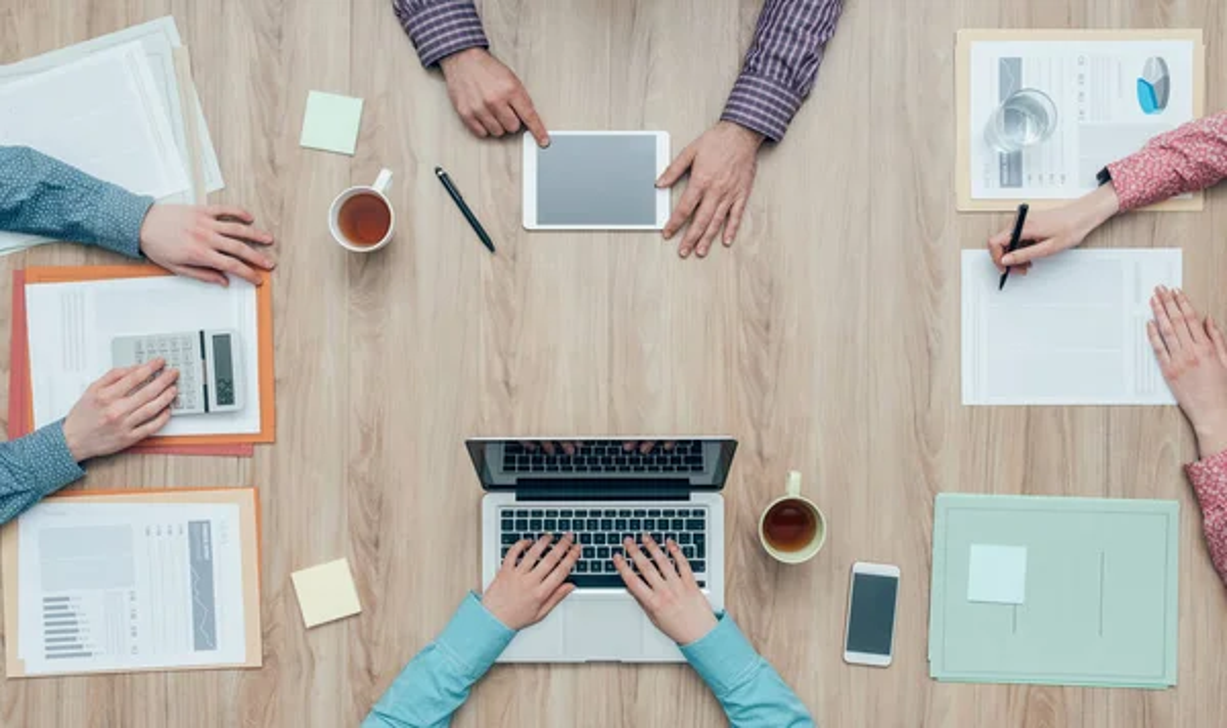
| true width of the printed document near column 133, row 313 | 0.2 metres. |
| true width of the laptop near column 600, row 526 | 0.3 metres. |
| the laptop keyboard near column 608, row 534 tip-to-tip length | 0.3 metres. |
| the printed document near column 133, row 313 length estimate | 0.3 metres. |
